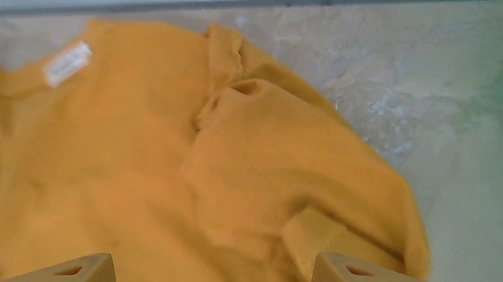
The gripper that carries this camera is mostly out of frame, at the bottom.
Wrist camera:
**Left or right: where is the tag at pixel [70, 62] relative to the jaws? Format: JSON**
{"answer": "left"}

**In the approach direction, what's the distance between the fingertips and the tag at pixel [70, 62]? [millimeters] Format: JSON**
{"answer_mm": 209}

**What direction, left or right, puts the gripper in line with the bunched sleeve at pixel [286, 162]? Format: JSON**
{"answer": "right"}

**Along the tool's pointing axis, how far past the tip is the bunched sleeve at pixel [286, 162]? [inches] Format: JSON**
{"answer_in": 4}

